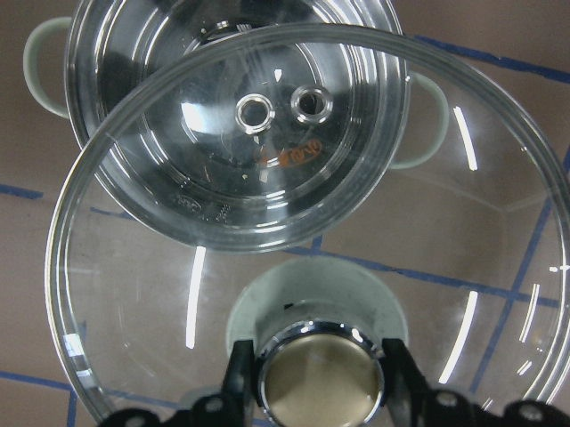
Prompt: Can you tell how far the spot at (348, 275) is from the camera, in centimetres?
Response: 16.3

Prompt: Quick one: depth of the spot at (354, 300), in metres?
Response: 0.160

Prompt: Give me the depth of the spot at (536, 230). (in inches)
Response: 17.9

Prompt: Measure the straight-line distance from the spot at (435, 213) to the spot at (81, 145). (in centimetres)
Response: 34.8

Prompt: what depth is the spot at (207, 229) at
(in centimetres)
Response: 34.6

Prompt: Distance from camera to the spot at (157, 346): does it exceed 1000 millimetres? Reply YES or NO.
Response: NO.

